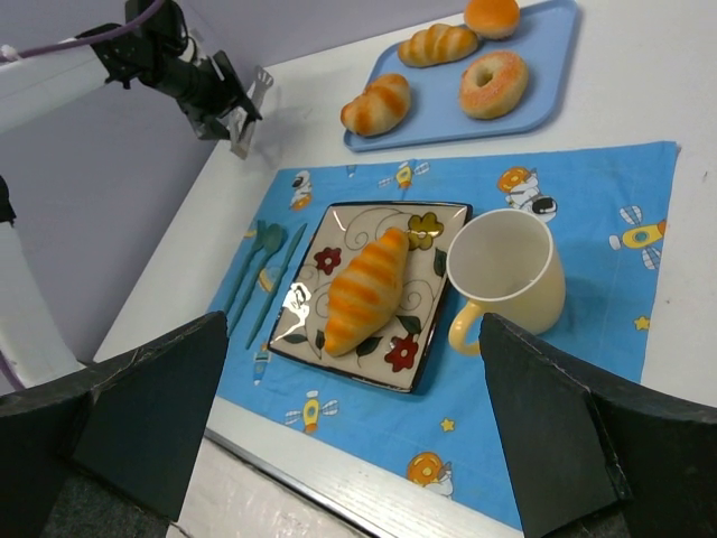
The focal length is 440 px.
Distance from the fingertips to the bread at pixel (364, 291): 29.6 cm.
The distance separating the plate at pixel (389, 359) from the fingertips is 30.4 cm.
